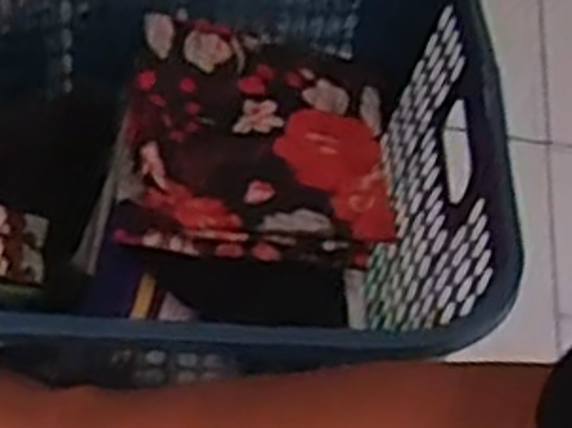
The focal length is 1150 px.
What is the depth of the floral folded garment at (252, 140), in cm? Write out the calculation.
Edge pixels: (109, 218), (395, 218)
True size ≈ 22.7 cm
Size in pixels = 395 - 109 = 286 px
Depth = focal length * true size / size in pixels = 1150 * 22.7 / 286 = 91.3 cm
